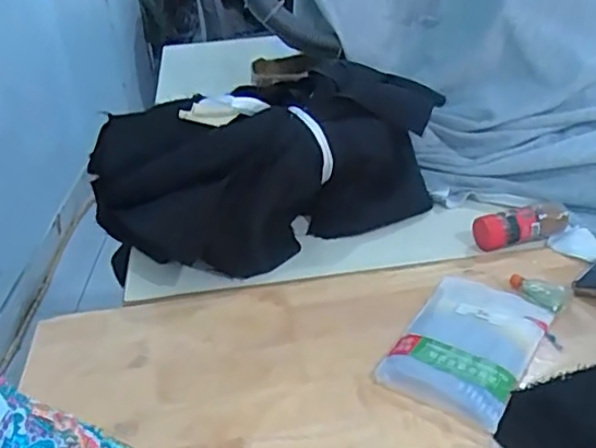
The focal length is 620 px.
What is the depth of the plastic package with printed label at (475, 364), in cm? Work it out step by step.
Endpoints: (492, 287), (433, 407)
Physical size ≈ 12.7 cm
Size in pixels = √((492 - 433)² + (407 - 287)²) = 134 px
Depth = focal length · physical size / size in pixels = 620 · 12.7 / 134 = 58.8 cm
